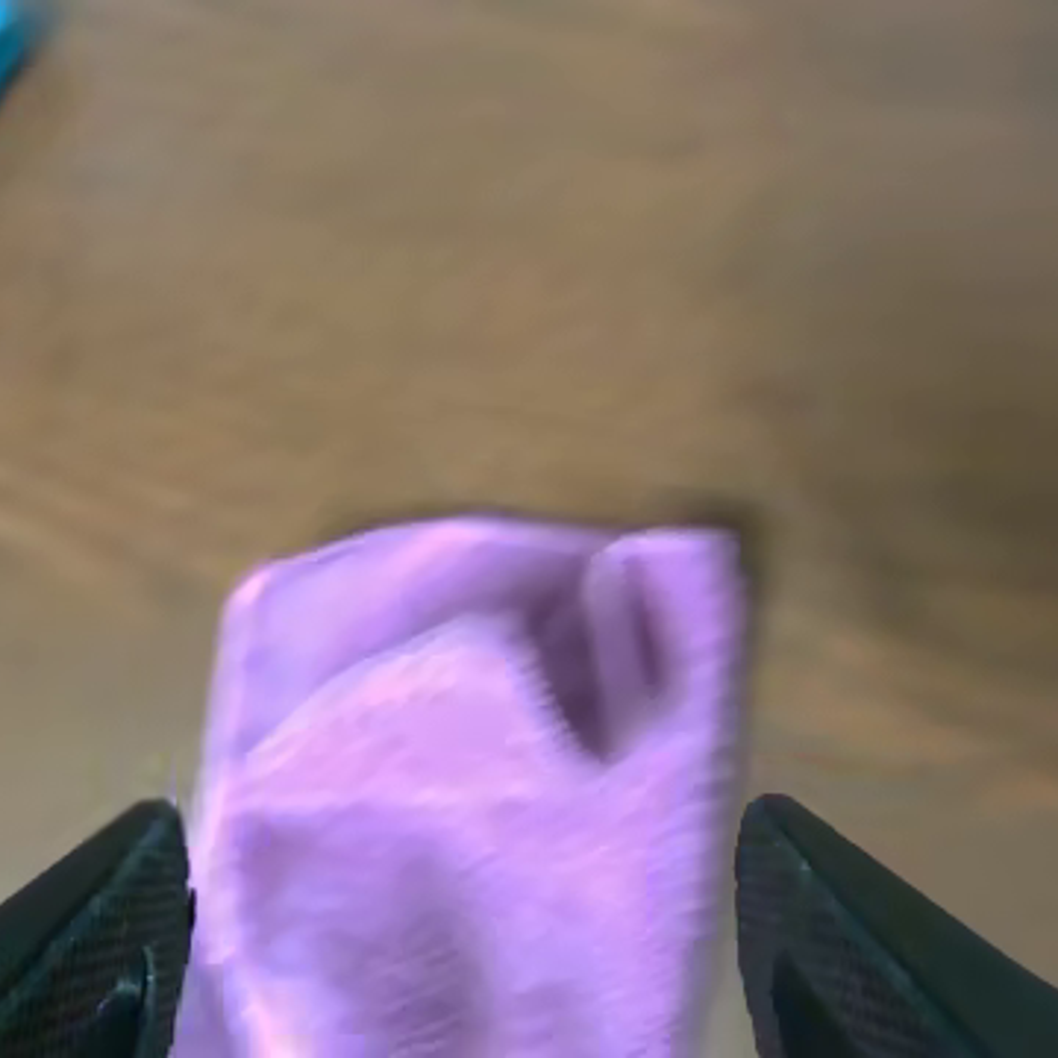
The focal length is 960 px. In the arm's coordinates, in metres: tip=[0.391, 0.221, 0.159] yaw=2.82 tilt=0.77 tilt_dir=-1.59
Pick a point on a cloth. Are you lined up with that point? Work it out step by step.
Cloth: at (468, 777)
Going straight down, the gripper lands at: (628, 843)
Gap right in the picture ≈ -0.039 m
Gap up in the picture ≈ 0.016 m
Picture right, in the arm's axes = (cos(yaw), sin(yaw)) = (cos(2.82), sin(2.82)) = (-0.949, 0.316)
Picture up, in the arm's axes = (-sin(yaw), cos(yaw)) = (-0.316, -0.949)
Move = gap right * picture right + gap up * picture up = -0.039 * (-0.949, 0.316) + 0.016 * (-0.316, -0.949) = (0.032, -0.028) m
Target = tip + move = (0.391, 0.221) + (0.032, -0.028) = (0.423, 0.193) m
Distance to move = sqrt(0.032^2 + (-0.028)^2) = 0.043 m
Lined up (within 0.02 m)? 0.043 >= 0.02, so no
